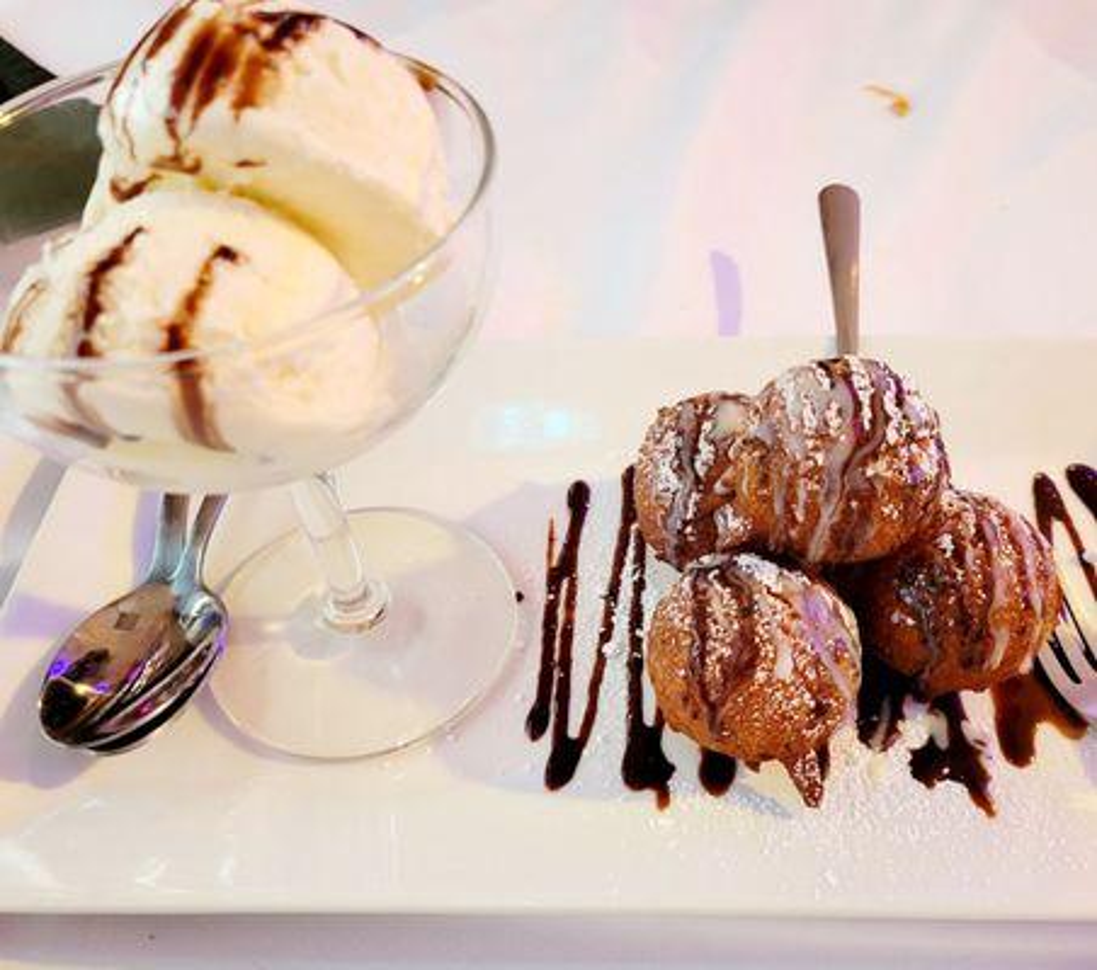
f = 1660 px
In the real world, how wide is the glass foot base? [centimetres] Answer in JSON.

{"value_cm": 6.9}

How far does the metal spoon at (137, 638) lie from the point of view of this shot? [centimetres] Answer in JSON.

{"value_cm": 35.2}

